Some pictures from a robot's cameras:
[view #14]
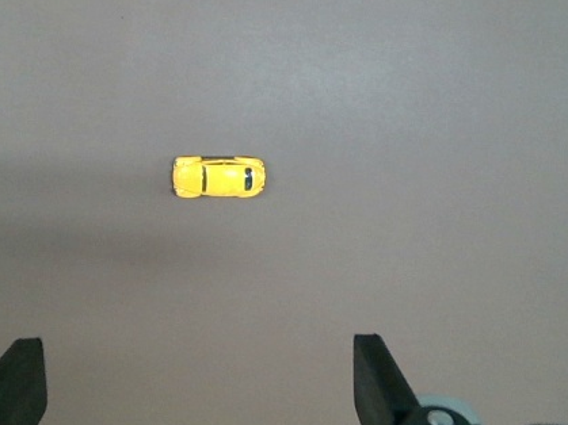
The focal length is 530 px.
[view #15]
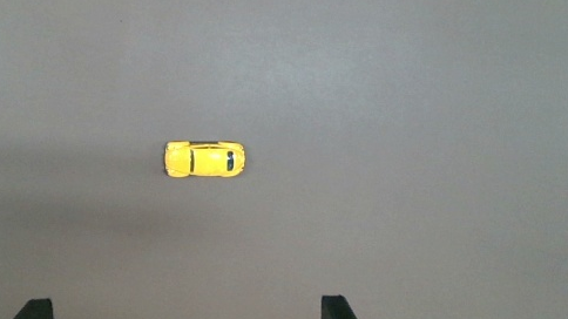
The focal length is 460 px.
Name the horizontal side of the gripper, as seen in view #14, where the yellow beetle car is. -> left
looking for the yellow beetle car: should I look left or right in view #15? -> left
